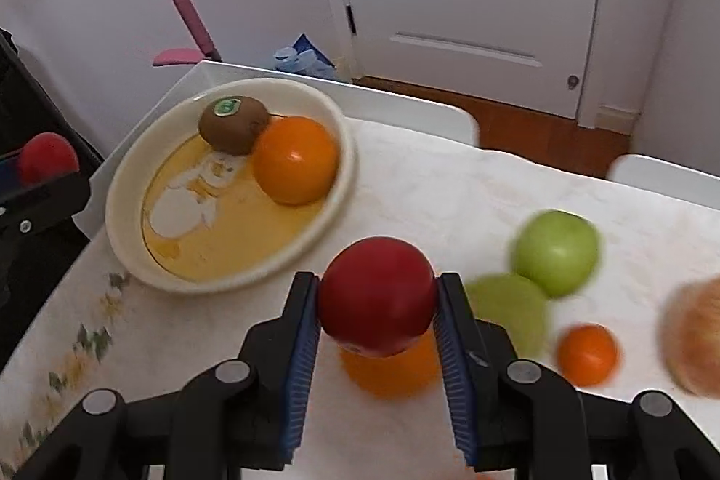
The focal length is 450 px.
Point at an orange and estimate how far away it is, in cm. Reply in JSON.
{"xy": [297, 153], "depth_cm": 28.3}
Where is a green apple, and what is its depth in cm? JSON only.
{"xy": [555, 248], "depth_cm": 21.7}
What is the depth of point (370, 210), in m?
0.31
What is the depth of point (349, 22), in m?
1.39
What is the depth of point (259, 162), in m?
0.29
